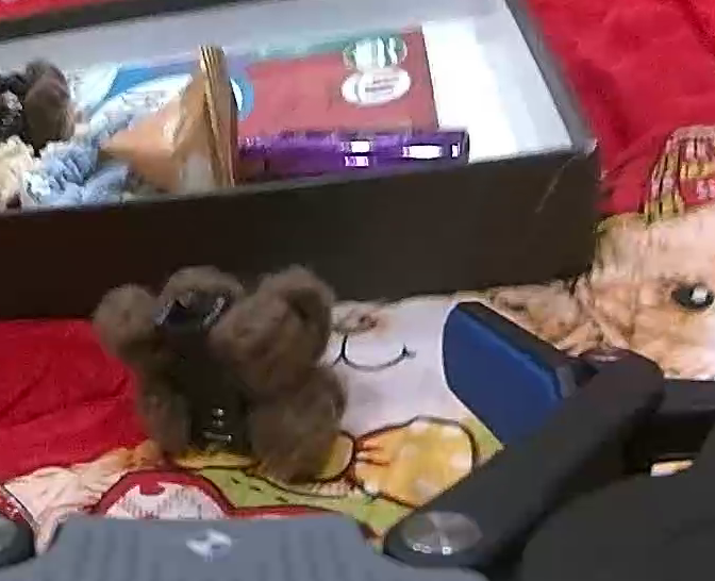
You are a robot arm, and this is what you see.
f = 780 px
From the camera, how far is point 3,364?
Around 230 millimeters.
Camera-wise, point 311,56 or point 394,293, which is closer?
Point 394,293.
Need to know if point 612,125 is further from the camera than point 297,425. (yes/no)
Yes.
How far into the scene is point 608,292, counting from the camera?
Around 221 millimeters.
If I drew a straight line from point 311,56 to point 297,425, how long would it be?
Around 236 millimeters.
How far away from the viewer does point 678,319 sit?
Around 206 millimeters.
